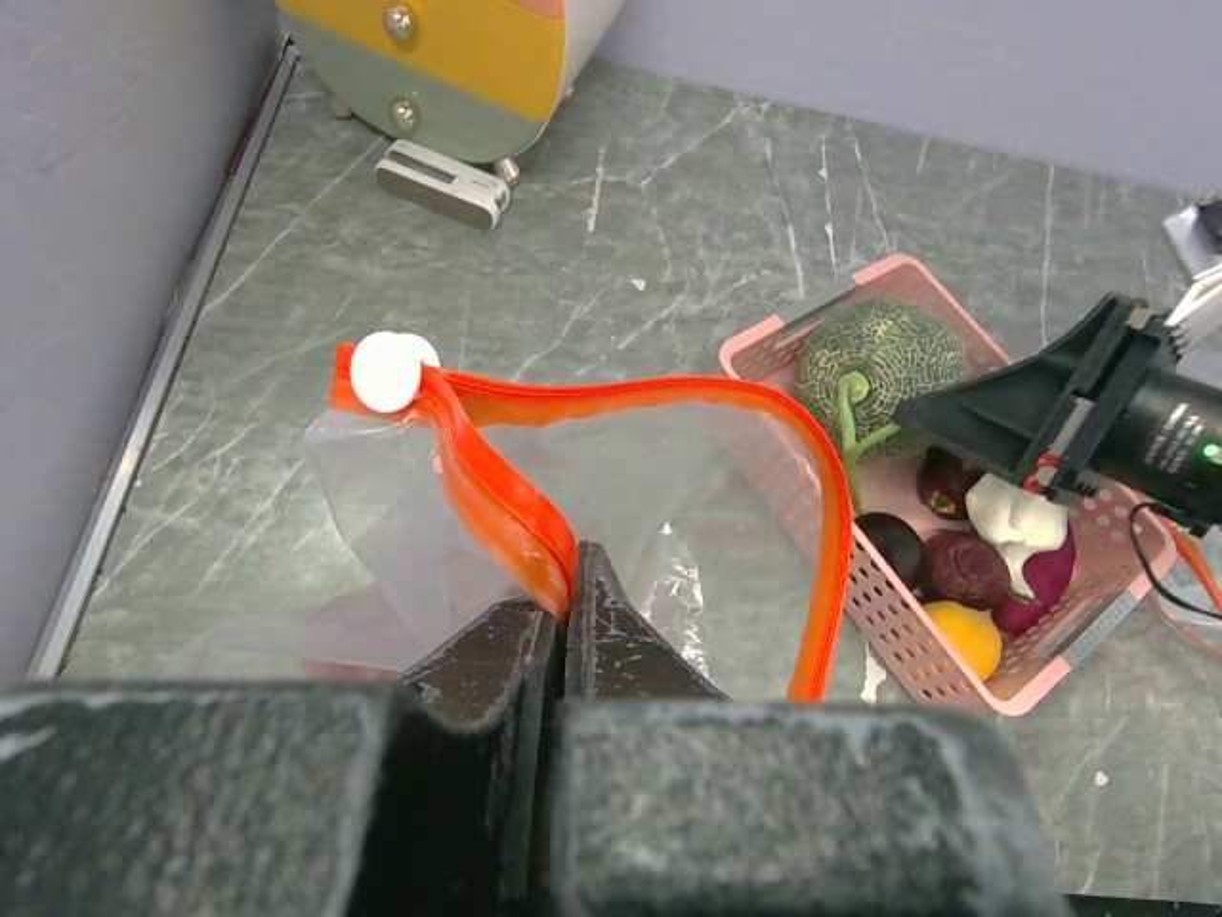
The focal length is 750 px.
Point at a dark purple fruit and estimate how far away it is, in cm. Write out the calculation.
Pixel: (888, 533)
Edges: (873, 512), (922, 573)
Size in the image = sqrt((922 - 873)^2 + (573 - 512)^2) = 78 px
Real size: about 5.3 cm
Distance from the camera = focal length * real size / size in the image = 750 * 5.3 / 78 = 51.0 cm
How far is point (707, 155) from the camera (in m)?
0.711
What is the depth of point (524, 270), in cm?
61.2
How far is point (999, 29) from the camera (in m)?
0.687
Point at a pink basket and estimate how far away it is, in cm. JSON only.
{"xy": [1110, 583], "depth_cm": 52.0}
